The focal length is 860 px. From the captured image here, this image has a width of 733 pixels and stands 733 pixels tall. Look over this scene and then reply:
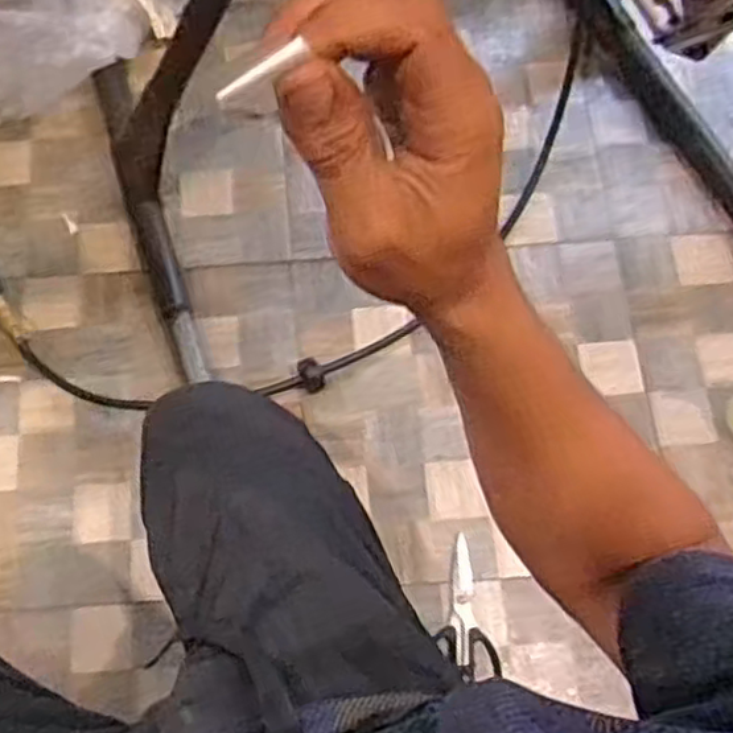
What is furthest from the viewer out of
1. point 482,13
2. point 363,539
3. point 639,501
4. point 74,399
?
point 482,13

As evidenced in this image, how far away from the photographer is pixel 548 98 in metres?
1.16

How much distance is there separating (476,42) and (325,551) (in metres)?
0.86

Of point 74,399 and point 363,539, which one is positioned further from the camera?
point 74,399

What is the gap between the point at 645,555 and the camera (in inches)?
17.04

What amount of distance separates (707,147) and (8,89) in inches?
34.90

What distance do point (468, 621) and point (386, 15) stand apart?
781mm

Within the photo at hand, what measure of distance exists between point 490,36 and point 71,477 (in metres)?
0.83

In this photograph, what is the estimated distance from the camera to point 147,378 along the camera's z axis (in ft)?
3.22

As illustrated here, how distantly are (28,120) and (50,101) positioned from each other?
0.04 meters

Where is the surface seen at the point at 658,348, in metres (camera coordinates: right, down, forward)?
(0.344, -0.021, 1.061)

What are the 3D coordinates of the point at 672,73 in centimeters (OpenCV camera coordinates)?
(38.9, -37.6, 115.3)

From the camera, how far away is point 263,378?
1.01 meters

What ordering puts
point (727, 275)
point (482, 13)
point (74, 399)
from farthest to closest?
point (482, 13) → point (727, 275) → point (74, 399)

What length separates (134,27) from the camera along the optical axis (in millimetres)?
1059

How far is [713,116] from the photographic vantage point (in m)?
1.18

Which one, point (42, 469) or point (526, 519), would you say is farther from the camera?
point (42, 469)

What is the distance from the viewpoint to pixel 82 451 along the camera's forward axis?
950 millimetres

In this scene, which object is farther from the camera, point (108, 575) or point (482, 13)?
point (482, 13)

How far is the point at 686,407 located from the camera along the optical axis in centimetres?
103.6

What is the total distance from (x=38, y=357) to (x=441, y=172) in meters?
0.82

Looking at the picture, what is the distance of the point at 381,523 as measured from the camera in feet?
3.20

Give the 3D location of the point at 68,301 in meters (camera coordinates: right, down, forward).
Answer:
(-0.368, -0.079, 1.022)
